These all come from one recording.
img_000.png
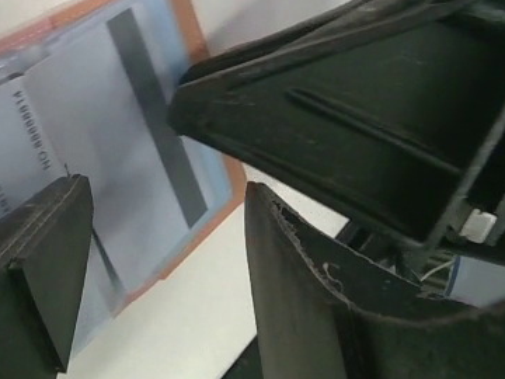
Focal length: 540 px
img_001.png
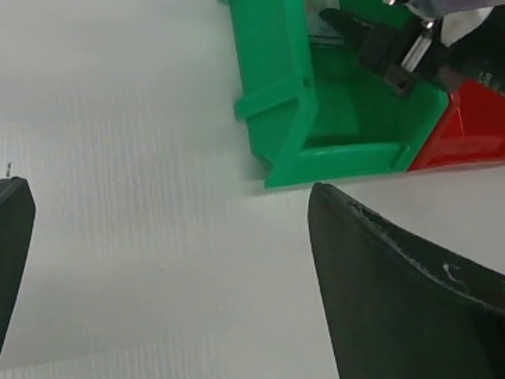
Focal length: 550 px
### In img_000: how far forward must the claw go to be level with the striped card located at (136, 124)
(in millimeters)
30

